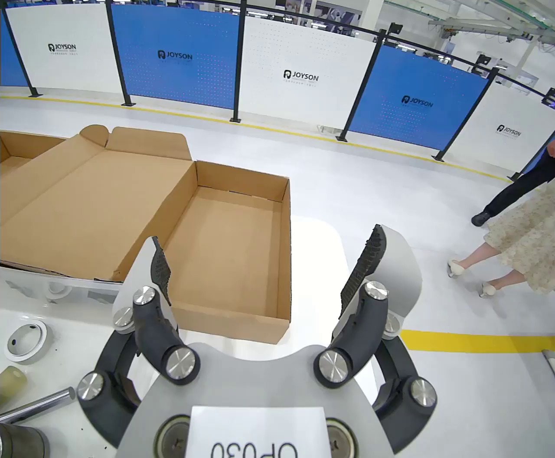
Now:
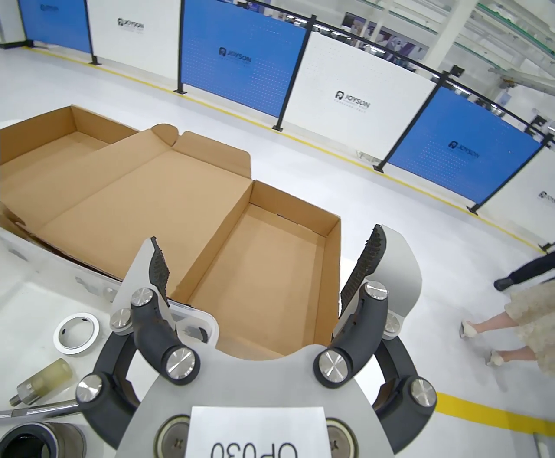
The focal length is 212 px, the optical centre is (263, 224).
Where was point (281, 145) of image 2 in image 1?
[242, 135]
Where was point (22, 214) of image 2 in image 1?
out of view
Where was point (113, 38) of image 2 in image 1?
[48, 65]
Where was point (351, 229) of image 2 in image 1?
[324, 200]
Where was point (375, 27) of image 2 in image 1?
[311, 3]
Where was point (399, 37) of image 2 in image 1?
[336, 8]
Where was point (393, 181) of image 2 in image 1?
[358, 148]
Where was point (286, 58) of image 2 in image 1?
[227, 48]
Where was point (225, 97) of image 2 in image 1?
[175, 101]
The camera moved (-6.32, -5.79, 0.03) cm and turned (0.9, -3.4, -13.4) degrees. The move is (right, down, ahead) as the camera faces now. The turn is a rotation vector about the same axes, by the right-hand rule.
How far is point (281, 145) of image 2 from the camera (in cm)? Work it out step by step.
In image 1: (242, 135)
Lens distortion: small
With the camera's turn undone = (242, 135) rotated by (-0.9, 3.4, 13.4) degrees = (275, 138)
Parallax in y = 138 - 145 = -7 px, too small to triangulate
Estimated depth ≈ 234.4 cm
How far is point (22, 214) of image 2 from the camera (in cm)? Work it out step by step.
In image 1: out of view, so can't triangulate
Estimated depth ≈ 26.8 cm
